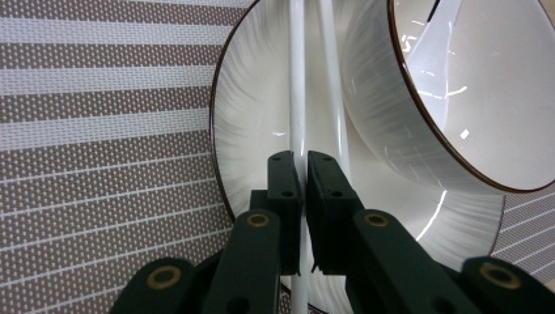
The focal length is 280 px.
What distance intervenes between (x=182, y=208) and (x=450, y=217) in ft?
0.516

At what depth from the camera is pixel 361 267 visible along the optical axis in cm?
6.8

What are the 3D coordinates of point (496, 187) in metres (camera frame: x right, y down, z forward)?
(0.079, 0.011, 0.100)

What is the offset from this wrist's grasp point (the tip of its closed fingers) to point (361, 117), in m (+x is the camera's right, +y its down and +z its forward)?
(0.026, -0.024, 0.010)

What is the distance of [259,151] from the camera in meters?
0.141

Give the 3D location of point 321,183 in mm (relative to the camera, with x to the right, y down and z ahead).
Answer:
(13, 8, 84)

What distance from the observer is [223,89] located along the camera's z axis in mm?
120

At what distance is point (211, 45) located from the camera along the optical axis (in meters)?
0.149

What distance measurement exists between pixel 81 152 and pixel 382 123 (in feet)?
0.411

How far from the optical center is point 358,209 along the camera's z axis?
7.7cm

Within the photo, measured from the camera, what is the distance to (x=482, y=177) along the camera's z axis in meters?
0.098

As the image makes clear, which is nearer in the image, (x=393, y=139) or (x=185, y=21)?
(x=393, y=139)

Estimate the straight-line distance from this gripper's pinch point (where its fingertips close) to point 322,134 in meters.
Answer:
0.051

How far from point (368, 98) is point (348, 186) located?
0.046m

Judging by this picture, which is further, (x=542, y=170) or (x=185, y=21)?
(x=185, y=21)

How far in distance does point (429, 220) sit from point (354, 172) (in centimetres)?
6.0

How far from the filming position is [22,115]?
114mm

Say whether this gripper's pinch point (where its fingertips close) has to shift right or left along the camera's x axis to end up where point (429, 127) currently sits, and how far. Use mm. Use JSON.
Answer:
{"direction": "right", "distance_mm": 41}

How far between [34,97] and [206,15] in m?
0.088

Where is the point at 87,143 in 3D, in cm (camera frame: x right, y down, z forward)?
(-8.1, -0.6, 12.1)

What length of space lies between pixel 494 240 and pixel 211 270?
167 millimetres

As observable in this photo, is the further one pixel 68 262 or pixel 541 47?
pixel 541 47

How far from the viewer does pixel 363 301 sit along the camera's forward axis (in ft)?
0.222

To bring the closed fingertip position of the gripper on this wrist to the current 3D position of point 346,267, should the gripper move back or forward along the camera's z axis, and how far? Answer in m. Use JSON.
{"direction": "back", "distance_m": 0.034}

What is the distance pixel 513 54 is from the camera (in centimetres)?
14.6
